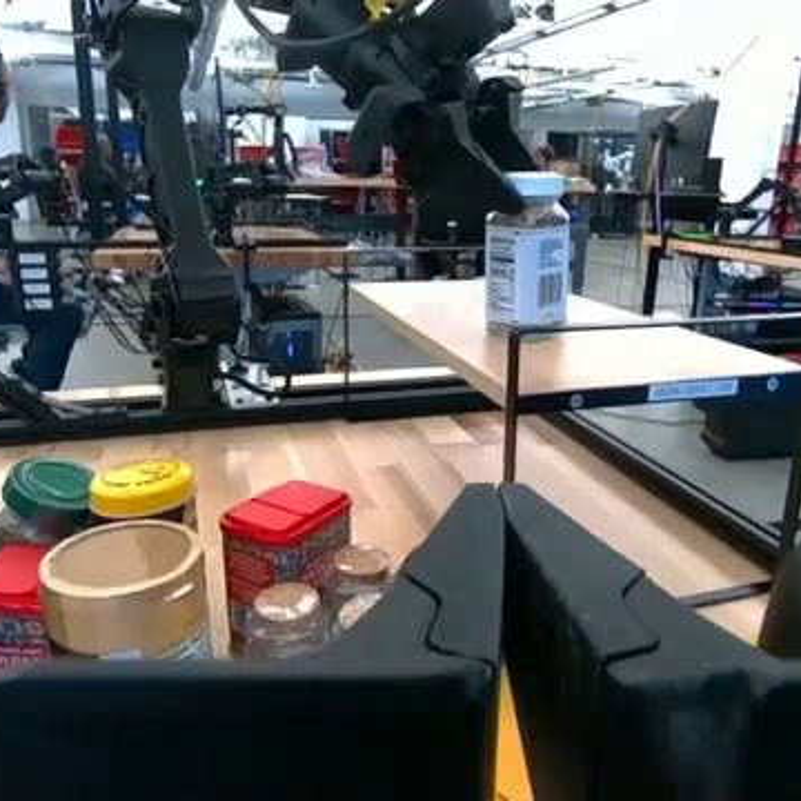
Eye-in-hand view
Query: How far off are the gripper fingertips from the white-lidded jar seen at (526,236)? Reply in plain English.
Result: roughly 39.4 centimetres
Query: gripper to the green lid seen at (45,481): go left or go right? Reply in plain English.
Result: Confirmed: left.
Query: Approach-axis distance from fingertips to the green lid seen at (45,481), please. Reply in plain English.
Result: Approximately 21.9 centimetres.
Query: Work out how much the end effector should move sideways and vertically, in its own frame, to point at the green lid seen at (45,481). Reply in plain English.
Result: Move the gripper 19.8 centimetres left and 10.7 centimetres down.
